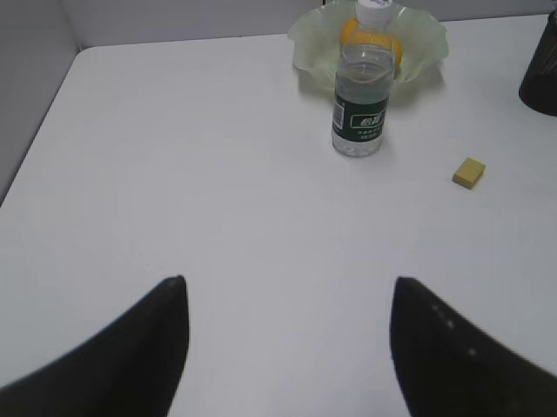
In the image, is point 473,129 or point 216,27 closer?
point 473,129

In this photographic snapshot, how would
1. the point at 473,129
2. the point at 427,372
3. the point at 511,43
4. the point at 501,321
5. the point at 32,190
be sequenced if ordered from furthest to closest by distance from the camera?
1. the point at 511,43
2. the point at 473,129
3. the point at 32,190
4. the point at 501,321
5. the point at 427,372

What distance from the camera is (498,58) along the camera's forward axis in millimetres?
618

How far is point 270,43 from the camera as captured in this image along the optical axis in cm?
67.5

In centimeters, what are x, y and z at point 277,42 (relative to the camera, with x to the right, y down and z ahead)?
(-0.2, -23.9, 67.8)

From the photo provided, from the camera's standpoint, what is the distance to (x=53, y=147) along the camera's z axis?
1.744 ft

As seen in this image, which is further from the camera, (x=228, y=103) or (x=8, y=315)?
(x=228, y=103)

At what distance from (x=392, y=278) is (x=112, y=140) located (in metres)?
0.371

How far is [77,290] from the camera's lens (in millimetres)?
396

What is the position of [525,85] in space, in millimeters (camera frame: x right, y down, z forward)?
(312, -136, 547)

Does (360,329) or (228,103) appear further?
(228,103)

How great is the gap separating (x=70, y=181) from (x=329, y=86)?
33.8 centimetres

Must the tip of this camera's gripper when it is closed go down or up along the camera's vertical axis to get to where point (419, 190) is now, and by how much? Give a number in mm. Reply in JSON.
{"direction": "up", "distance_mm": 34}

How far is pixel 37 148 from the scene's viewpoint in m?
0.532

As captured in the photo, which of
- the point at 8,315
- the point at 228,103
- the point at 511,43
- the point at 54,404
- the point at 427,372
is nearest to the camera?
the point at 54,404

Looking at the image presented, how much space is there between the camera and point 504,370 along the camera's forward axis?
7.4cm

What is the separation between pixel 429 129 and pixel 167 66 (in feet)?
1.269

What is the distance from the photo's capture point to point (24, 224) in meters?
0.451

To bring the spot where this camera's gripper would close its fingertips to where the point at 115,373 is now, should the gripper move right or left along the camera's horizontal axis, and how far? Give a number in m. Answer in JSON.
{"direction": "left", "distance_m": 0.030}

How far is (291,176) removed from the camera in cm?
48.1

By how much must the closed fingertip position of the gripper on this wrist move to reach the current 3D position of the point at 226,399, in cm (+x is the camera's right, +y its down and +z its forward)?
(-4.2, 12.5, 20.7)

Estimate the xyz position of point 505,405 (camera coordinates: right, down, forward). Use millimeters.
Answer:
(33, 31, 63)

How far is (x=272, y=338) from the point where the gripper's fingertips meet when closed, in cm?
25.3

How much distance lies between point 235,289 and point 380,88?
0.243 metres

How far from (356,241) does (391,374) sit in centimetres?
12.7

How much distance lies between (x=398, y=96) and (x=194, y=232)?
12.82 inches

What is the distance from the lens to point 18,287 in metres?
0.401
